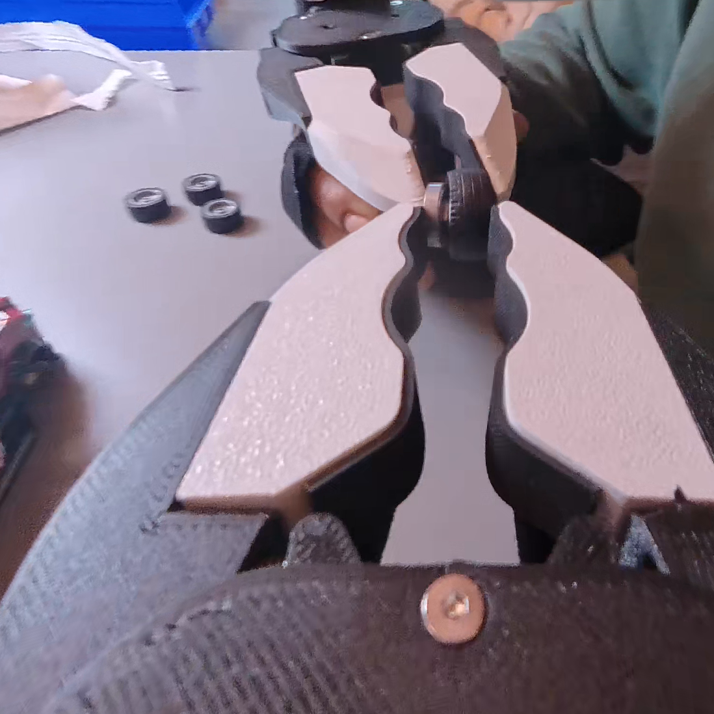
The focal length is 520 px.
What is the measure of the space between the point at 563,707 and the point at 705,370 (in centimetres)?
5.1

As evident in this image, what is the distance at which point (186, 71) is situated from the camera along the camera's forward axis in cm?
52.9

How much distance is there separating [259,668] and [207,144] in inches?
16.79

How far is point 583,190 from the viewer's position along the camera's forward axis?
312 mm

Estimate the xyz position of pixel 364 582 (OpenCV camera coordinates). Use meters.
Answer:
(0.002, 0.021, 0.058)

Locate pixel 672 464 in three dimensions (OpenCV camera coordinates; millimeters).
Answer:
(41, 13, 65)

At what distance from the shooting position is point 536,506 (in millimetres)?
75

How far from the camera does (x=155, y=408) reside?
0.275 ft

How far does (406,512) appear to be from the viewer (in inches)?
8.24

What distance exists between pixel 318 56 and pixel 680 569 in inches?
8.00

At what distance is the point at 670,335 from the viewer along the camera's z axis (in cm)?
8.0

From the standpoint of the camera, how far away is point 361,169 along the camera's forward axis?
0.489ft

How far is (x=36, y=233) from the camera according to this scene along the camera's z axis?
0.34 m

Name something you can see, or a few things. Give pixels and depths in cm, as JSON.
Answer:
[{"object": "table", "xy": [69, 234], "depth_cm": 34.2}]
